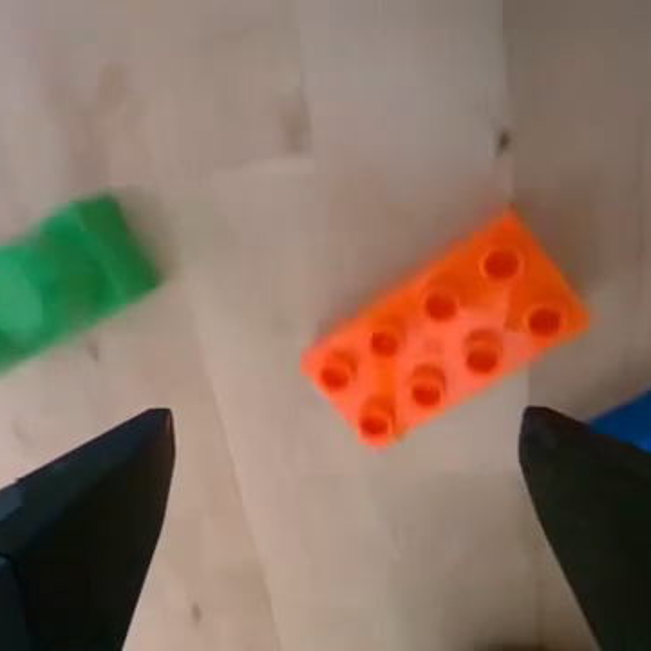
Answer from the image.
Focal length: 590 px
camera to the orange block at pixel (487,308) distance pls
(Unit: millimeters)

130 millimeters, roughly.

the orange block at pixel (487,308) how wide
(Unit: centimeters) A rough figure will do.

About 3 centimeters, judging by the image.

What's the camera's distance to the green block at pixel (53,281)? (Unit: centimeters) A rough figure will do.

About 14 centimeters.

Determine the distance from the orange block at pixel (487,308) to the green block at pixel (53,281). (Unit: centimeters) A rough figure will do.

My estimate is 10 centimeters.

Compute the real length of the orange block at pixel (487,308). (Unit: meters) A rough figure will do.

Around 0.06 meters, longest side.

